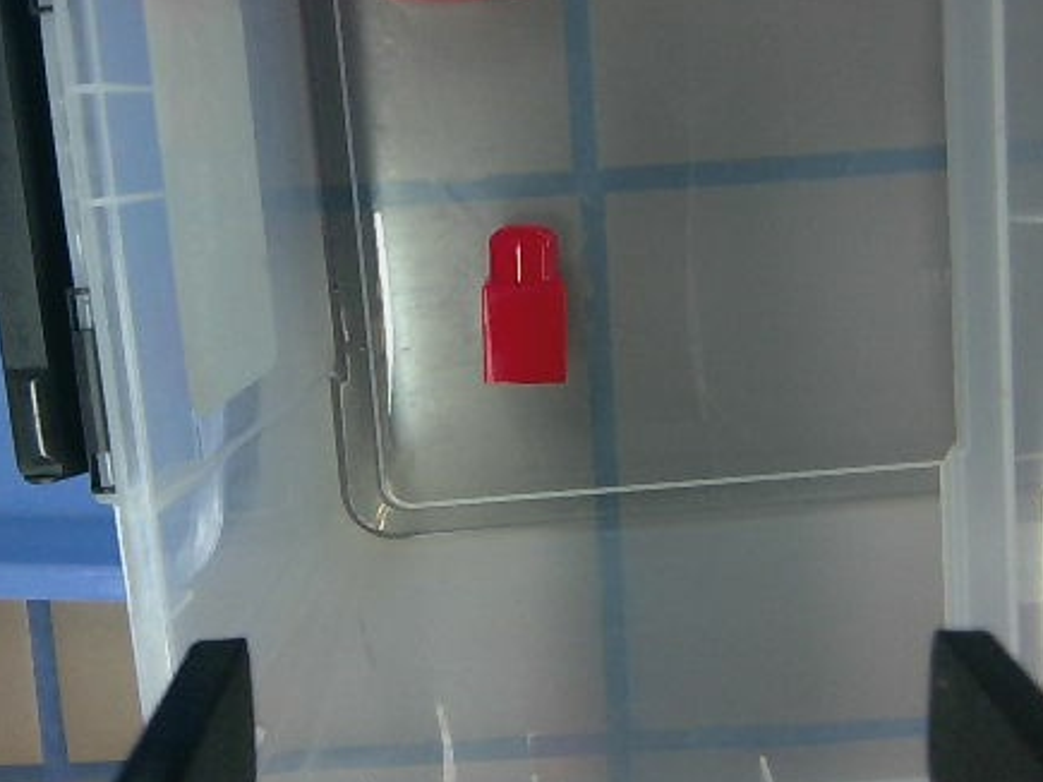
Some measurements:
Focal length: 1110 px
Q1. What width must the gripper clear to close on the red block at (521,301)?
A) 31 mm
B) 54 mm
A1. A)

